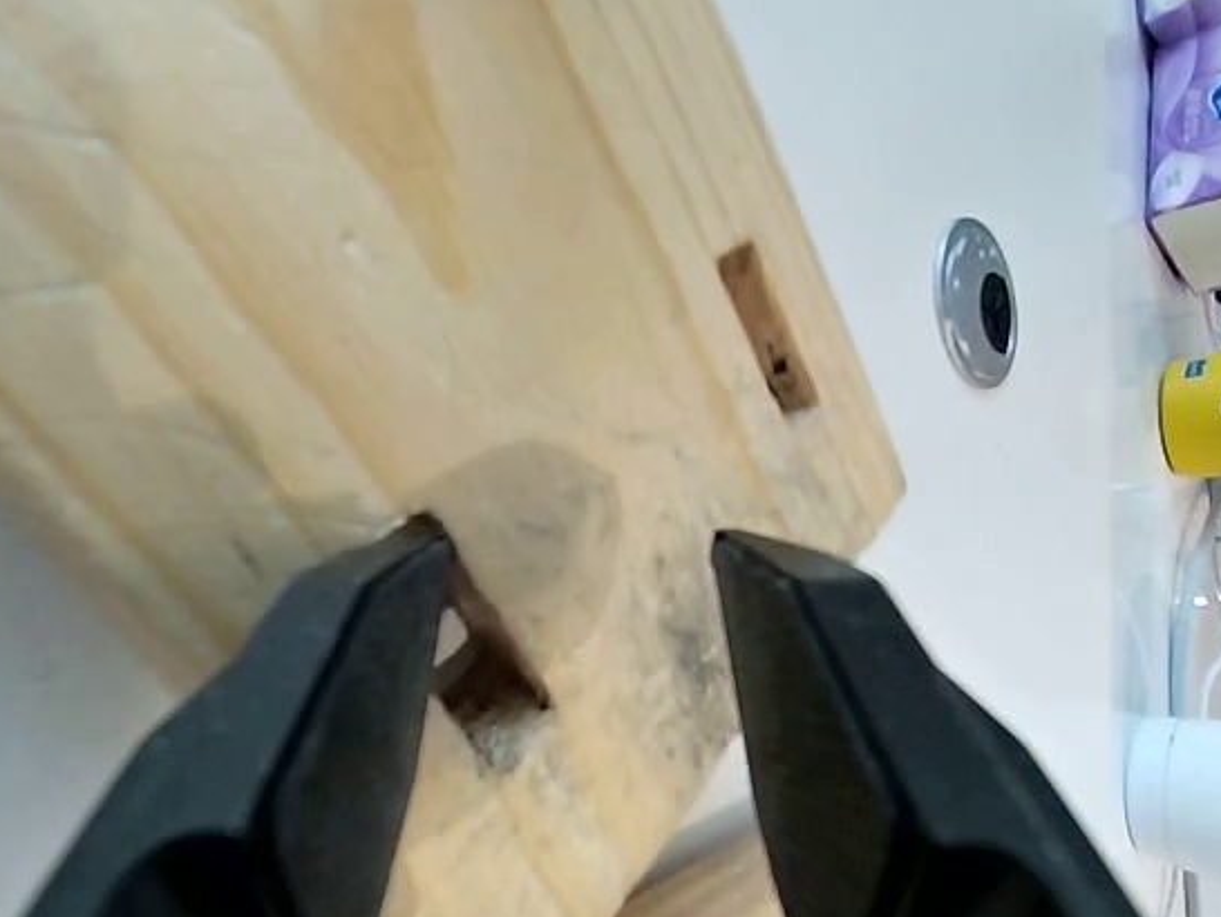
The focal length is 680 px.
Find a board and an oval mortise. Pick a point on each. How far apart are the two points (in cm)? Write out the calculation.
Board: pixel (264, 260), depth ~ 8.4 cm
Oval mortise: pixel (741, 267), depth ~ 13.1 cm
Offset in the image plane ~ 7.3 cm
Depth offset = 13.1 - 8.4 = 4.7 cm
Distance = sqrt(offset in the image plane**2 + depth offset**2) = sqrt(7.3**2 + 4.7**2) = 8.7 cm
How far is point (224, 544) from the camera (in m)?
0.081
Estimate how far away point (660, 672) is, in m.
0.121
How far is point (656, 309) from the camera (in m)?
0.121
